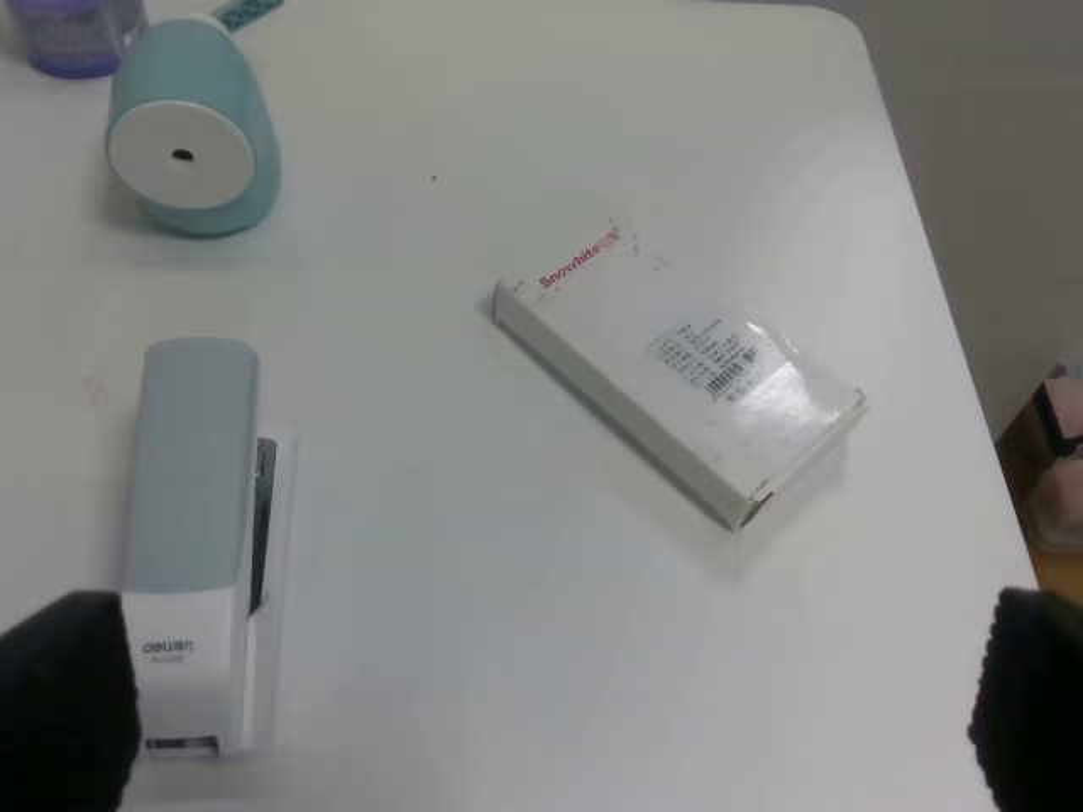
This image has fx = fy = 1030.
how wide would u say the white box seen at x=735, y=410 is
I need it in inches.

approx. 2.8 inches

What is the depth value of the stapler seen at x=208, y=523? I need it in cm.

approx. 34.3 centimeters

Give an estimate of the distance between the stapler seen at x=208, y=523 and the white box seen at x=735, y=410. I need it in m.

approx. 0.209 meters

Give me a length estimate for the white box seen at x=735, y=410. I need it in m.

approx. 0.154 meters

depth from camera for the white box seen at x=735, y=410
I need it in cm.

approx. 42.3 centimeters

